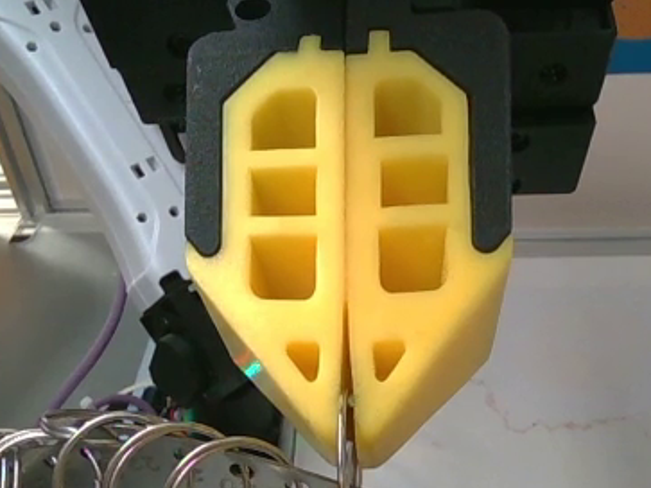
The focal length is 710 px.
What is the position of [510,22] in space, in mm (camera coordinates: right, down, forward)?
(37, -44, 144)

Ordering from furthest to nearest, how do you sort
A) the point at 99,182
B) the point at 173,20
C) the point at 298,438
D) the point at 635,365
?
the point at 635,365
the point at 298,438
the point at 99,182
the point at 173,20

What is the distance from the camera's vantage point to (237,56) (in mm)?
121

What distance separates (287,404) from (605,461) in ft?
1.388

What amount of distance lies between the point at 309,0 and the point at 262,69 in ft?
0.057

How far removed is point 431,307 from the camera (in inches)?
4.09

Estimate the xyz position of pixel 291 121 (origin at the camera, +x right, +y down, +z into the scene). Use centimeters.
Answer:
(-0.6, -2.0, 12.0)

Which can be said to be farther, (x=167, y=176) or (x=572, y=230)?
(x=572, y=230)

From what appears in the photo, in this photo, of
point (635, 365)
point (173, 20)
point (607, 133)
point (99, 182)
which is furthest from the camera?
point (607, 133)

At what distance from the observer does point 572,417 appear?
49.1 centimetres

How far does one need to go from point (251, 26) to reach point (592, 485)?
1.369ft

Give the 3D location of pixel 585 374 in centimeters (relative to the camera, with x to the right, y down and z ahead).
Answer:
(19.7, 9.9, 52.5)

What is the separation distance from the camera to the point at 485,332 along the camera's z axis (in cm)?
11.1

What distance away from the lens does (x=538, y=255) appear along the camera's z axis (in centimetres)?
66.4

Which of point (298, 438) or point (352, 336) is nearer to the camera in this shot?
point (352, 336)

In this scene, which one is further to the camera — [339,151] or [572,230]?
[572,230]

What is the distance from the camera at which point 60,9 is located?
1.343 ft

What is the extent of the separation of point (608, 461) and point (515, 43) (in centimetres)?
39.7

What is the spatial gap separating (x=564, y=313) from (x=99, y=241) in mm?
440

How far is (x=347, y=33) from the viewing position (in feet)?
0.392

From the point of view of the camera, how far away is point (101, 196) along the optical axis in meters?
0.398

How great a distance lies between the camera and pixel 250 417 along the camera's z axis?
0.426 meters

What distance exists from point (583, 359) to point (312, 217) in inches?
19.03
